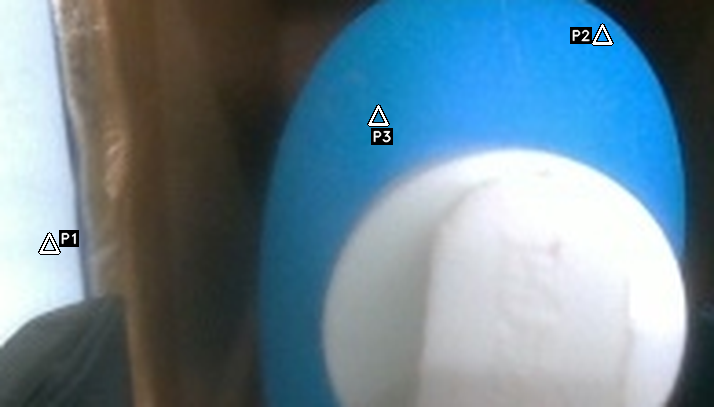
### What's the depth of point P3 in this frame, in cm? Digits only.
9.3

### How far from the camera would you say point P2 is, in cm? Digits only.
10.0

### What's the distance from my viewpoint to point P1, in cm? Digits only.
28.0

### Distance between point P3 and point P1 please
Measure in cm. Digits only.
21.9

